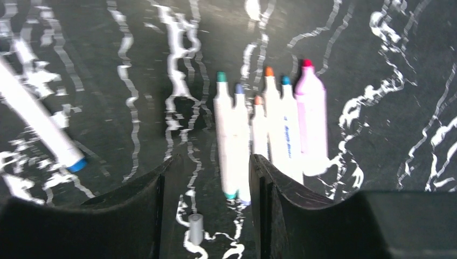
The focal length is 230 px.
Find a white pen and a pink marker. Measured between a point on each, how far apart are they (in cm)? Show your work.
White pen: at (27, 107), depth ≈ 16.7 cm
Pink marker: at (310, 89), depth ≈ 18.2 cm
Gap in the image plane ≈ 21.0 cm
Depth gap = 18.2 - 16.7 = 1.5 cm
Straight-line distance = √(gap in the image plane² + depth gap²) = √(21.0² + 1.5²) = 21.1 cm
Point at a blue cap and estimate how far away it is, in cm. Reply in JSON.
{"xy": [81, 163], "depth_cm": 18.4}
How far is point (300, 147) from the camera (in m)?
0.203
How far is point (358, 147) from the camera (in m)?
0.222
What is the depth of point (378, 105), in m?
0.208
